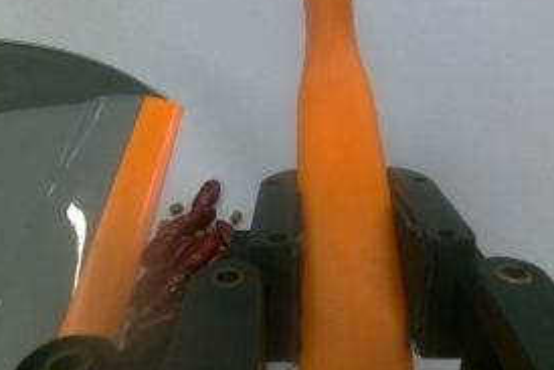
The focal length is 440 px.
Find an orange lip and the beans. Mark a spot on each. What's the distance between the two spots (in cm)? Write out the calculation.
Orange lip: pixel (122, 215), depth ≈ 16.6 cm
Beans: pixel (182, 245), depth ≈ 16.0 cm
Gap across the image ≈ 2.7 cm
Depth gap = 16.6 − 16.0 = 0.6 cm
Total distance = √(gap across the image² + depth gap²) = √(2.7² + 0.6²) = 2.8 cm
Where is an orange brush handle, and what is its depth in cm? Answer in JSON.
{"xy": [342, 170], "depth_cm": 10.0}
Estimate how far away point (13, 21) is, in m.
0.24
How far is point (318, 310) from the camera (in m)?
0.08
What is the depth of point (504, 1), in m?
0.27
